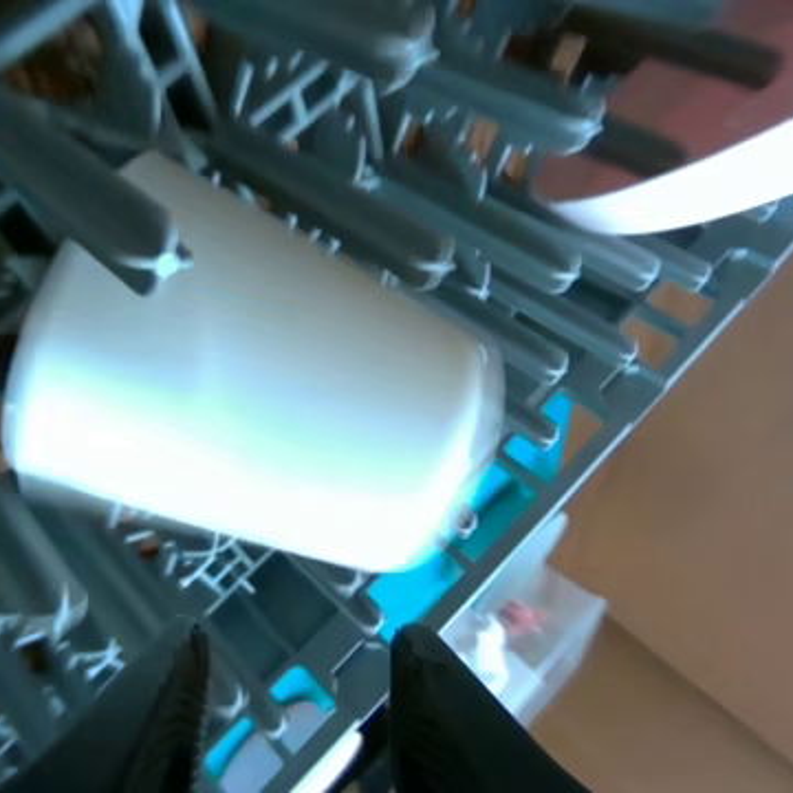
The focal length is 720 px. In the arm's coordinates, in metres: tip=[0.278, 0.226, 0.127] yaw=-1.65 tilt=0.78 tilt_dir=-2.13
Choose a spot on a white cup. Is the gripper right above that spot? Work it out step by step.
White cup: pixel (254, 419)
Spot straight below the gripper: (65, 394)
Offset right in the picture ≈ 0.027 m
Offset up in the picture ≈ -0.007 m
Picture right, in the arm's axes = (cos(yaw), sin(yaw)) = (cos(-1.65), sin(-1.65)) = (-0.079, -0.997)
Picture up, in the arm's axes = (-sin(yaw), cos(yaw)) = (0.997, -0.079)
Move = offset right × picture right + offset up × picture up = 0.027 × (-0.079, -0.997) + (-0.007) × (0.997, -0.079) = (-0.009, -0.026) m
Target = tip + move = (0.278, 0.226) + (-0.009, -0.026) = (0.269, 0.200) m
Distance to move = √((-0.009)² + (-0.026)²) = 0.028 m
Lined up (within 0.02 m)? 0.028 ≥ 0.02, so no
